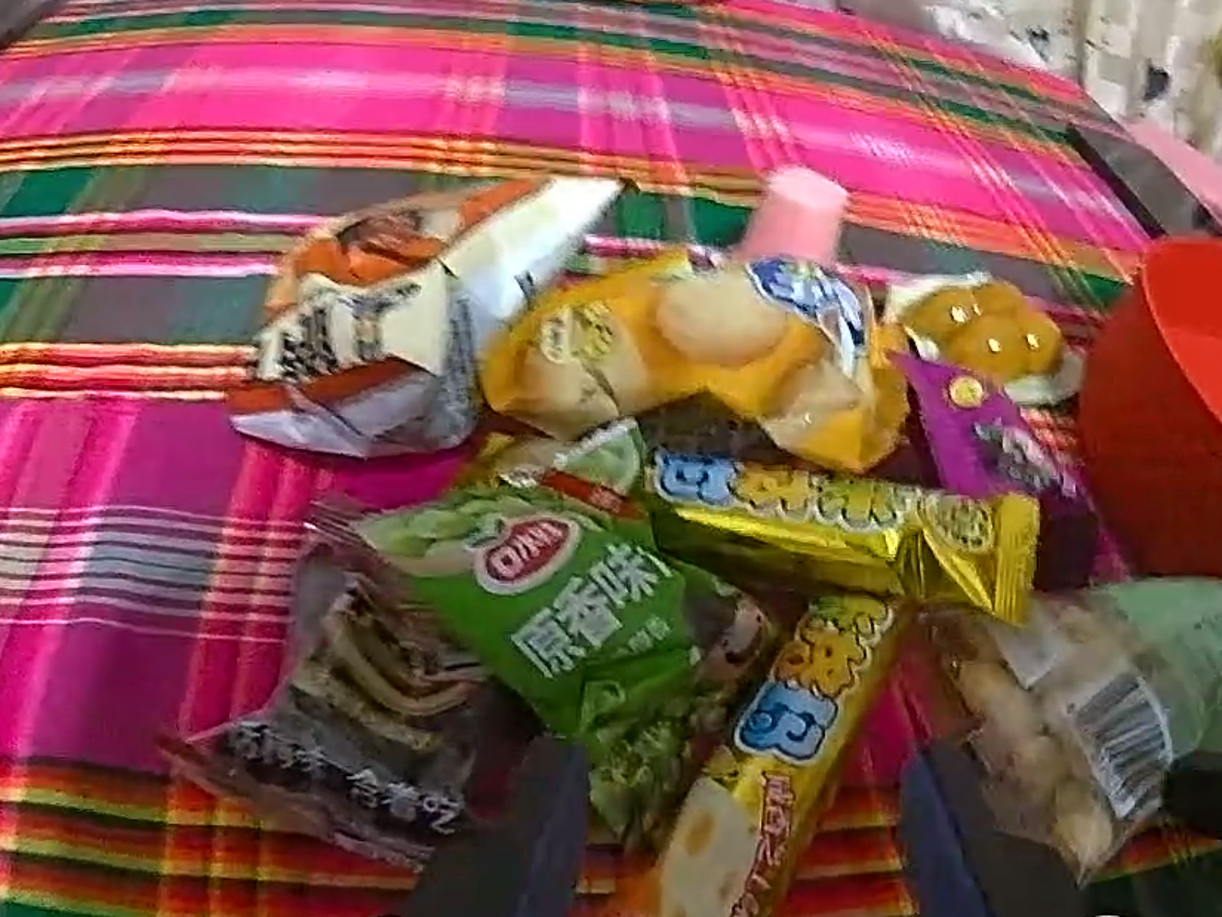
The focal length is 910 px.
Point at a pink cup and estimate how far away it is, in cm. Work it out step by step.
Location: (797, 224)
Edge pixels: (755, 208), (842, 228)
Size in the image = sqrt((842 - 755)^2 + (228 - 208)^2) = 89 px
True size: about 2.9 cm
Depth = focal length * true size / size in the image = 910 * 2.9 / 89 = 29.7 cm
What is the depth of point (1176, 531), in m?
0.243
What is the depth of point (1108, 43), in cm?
74.8
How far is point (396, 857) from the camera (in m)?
0.138
